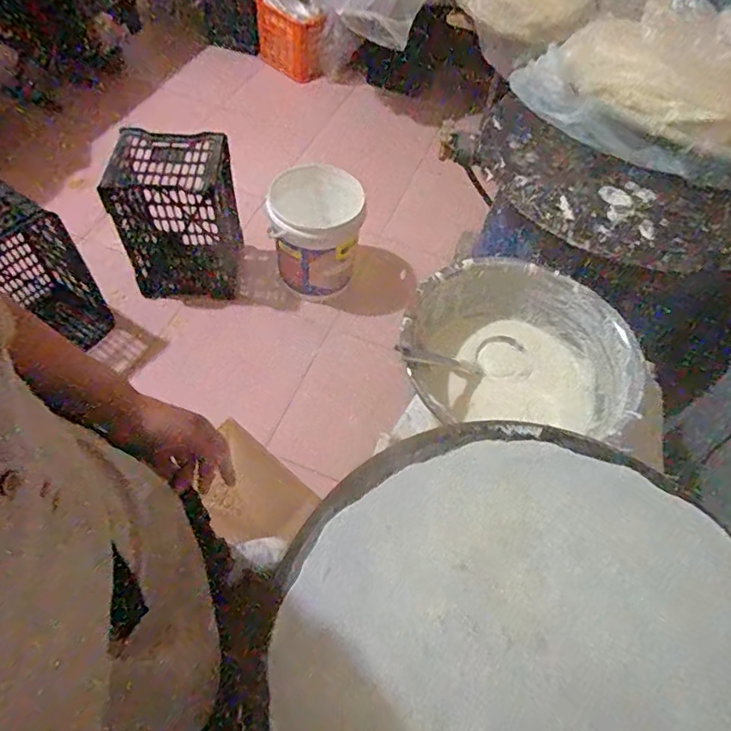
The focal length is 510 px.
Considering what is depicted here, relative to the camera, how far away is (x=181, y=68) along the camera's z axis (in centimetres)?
235.7

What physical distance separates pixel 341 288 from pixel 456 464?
1269mm

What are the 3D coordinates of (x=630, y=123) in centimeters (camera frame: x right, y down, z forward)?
(54.7, -49.9, 104.7)

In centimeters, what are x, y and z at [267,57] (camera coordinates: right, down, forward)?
(-48.1, -150.7, 248.5)

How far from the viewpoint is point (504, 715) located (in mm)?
434

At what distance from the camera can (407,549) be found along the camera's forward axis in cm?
52.0

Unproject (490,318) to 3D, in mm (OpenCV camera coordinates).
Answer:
(257, -96, 1046)

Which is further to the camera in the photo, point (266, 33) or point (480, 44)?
point (266, 33)

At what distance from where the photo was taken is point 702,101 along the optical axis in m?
1.011

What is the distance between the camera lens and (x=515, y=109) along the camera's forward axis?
1.156 meters

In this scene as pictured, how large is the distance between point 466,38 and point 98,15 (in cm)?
152.0

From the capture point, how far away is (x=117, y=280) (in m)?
1.775

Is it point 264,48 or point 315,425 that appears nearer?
point 315,425

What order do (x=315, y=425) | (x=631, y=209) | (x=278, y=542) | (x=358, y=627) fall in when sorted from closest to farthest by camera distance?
(x=358, y=627)
(x=631, y=209)
(x=278, y=542)
(x=315, y=425)

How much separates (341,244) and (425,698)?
131.9 centimetres

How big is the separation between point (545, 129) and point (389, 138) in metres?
1.548

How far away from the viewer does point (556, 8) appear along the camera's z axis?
6.316 feet

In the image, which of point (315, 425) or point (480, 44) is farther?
point (480, 44)

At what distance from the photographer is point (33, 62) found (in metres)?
2.004

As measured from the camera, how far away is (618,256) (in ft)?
3.125

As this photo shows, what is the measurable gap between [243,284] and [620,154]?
3.870ft

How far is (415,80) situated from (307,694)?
8.059 ft

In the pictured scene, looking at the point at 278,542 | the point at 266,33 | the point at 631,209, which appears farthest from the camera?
the point at 266,33
